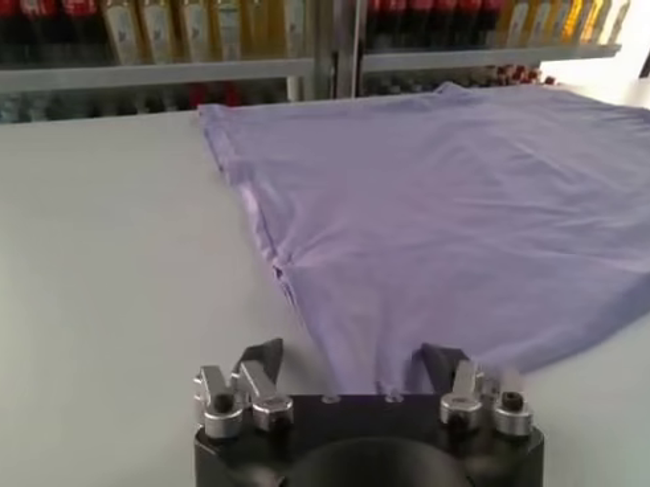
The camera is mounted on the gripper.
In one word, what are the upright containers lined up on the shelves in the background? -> Bottles
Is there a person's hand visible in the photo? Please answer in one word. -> No
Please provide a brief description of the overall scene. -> A light purple piece of fabric lies spread out on a white surface, with a black and silver gripper at the bottom of the view. Behind the surface, shelves hold rows of bottles with dark and yellowish contents.
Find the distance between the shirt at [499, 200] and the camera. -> ~38.5 cm
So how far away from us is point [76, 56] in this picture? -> ~88.7 cm
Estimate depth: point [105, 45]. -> ~90.1 cm
